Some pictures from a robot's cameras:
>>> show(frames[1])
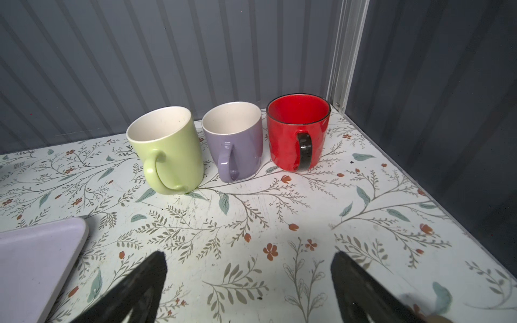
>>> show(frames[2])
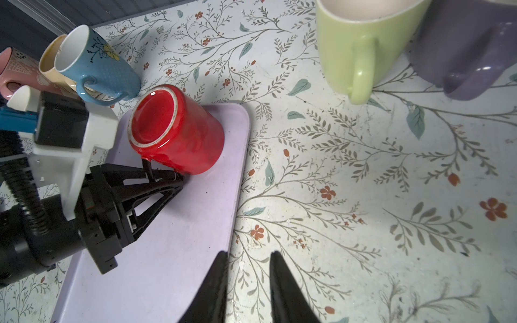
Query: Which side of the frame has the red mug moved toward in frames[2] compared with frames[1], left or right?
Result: Left
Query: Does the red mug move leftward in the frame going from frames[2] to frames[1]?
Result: No
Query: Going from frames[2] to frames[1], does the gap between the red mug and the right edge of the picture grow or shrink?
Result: Shrink
